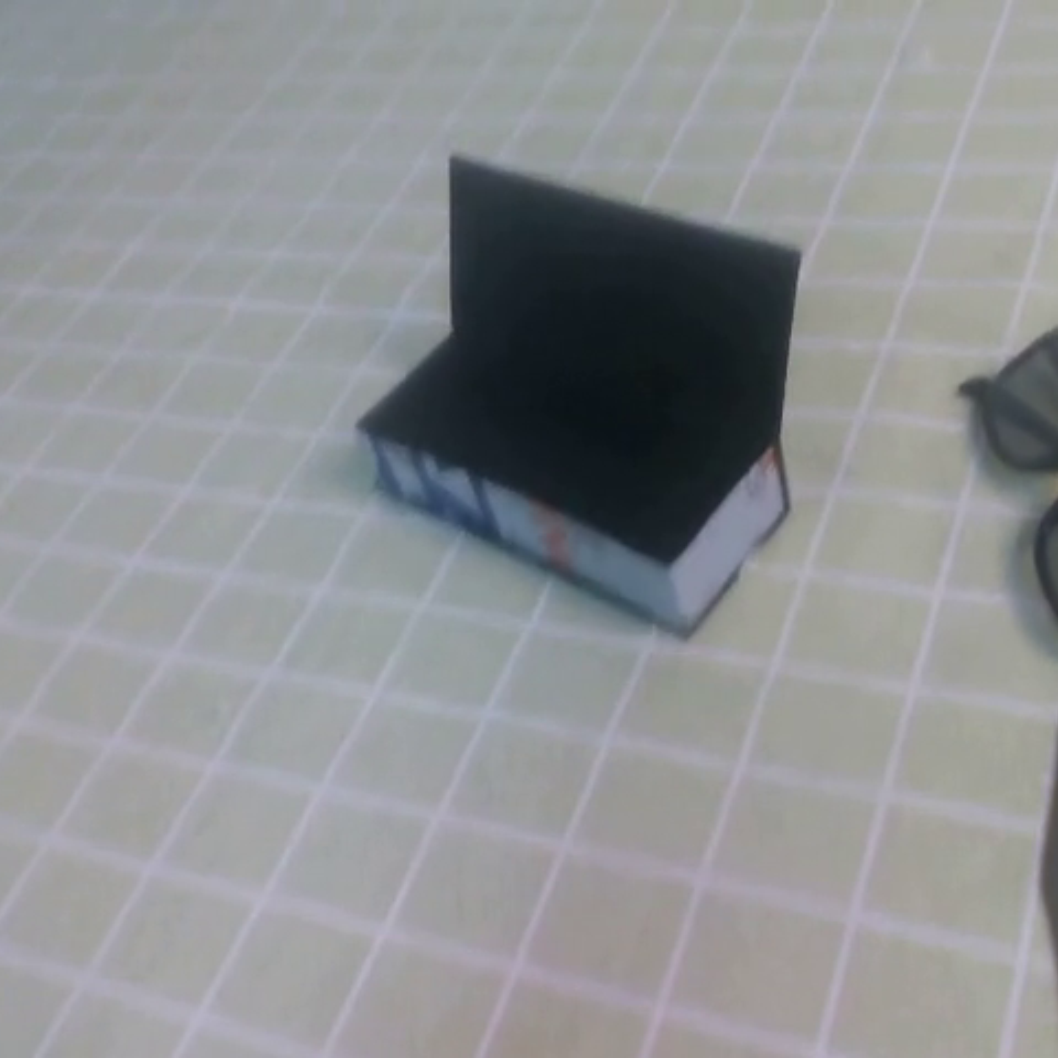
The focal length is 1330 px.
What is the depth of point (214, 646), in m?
0.528
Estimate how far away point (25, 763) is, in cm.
51.0
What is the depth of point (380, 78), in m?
0.815
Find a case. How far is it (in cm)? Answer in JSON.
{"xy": [600, 386], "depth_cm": 51.5}
